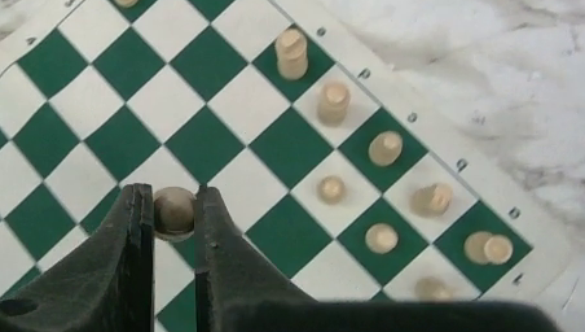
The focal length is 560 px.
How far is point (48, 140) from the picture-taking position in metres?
0.34

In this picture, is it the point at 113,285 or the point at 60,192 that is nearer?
the point at 113,285

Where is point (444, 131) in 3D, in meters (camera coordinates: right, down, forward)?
(0.085, -0.020, 0.341)

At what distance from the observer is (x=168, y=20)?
0.35 metres

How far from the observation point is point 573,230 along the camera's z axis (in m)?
0.34

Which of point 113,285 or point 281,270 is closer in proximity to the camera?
point 113,285

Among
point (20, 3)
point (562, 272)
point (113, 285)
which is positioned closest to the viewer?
point (113, 285)

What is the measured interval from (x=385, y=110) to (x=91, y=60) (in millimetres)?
188

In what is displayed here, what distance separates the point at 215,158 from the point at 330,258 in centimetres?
8.9

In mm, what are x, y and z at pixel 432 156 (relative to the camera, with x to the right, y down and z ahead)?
(78, -6, 339)

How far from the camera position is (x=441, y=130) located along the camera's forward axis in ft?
1.12

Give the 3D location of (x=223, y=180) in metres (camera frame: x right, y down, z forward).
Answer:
(-0.043, 0.009, 0.340)

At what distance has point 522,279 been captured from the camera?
33.1 cm

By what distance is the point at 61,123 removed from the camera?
346mm

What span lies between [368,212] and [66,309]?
27.7 cm

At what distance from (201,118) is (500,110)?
173 millimetres

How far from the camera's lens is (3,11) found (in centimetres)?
35.7

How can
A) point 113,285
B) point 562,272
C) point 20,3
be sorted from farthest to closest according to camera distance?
point 20,3
point 562,272
point 113,285

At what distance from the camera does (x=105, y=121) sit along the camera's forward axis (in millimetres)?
345

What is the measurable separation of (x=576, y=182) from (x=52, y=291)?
0.32 metres

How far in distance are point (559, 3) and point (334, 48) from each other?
5.14 inches

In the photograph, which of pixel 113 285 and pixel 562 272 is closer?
pixel 113 285

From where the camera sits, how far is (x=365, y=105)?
343mm
